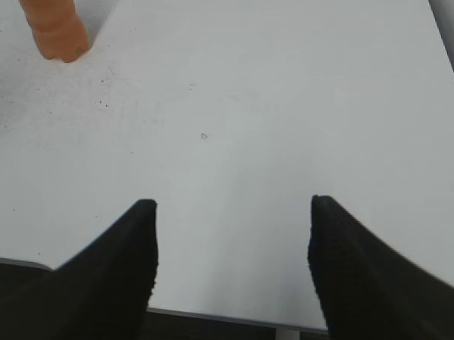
(1) Figure out whether the bottle lies left or right of the hand.
[A] left [B] right
Solution: [A] left
(2) How far to go forward till I'm level with the bottle?
[A] 13.3 inches [B] 24.1 inches [C] 7.4 inches [D] 43.6 inches
Solution: [A] 13.3 inches
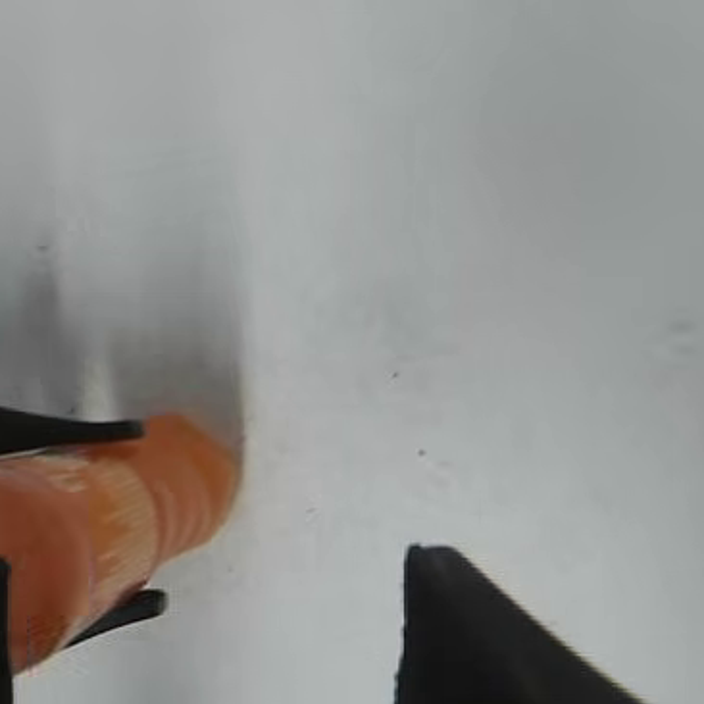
(3) Figure out whether the bottle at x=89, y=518 lies left or right of the hand.
[A] right [B] left
Solution: [B] left
(4) How far to go forward till I'm level with the bottle?
[A] 3.7 inches [B] 5.4 inches
Solution: [B] 5.4 inches
